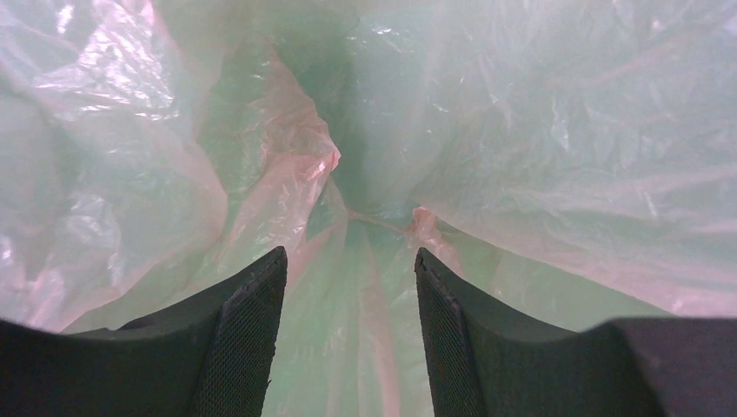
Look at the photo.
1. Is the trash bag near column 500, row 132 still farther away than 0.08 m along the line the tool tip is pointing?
no
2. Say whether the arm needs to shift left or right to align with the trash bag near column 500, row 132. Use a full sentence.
Relative to the end effector, the trash bag near column 500, row 132 falls on the right.
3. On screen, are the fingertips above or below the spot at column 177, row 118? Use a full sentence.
The fingertips appear below the spot at column 177, row 118 in the camera image.
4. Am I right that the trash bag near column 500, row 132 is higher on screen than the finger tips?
Yes.
